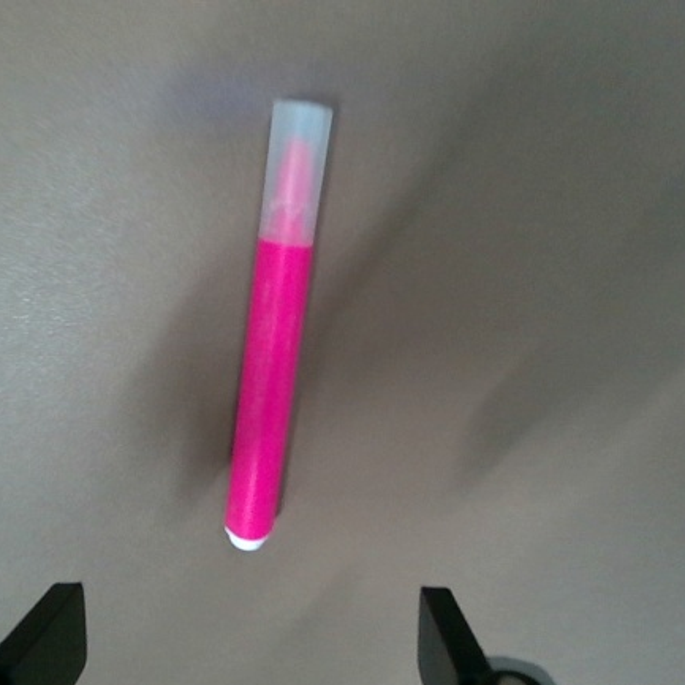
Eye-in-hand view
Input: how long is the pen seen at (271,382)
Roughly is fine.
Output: 13 centimetres
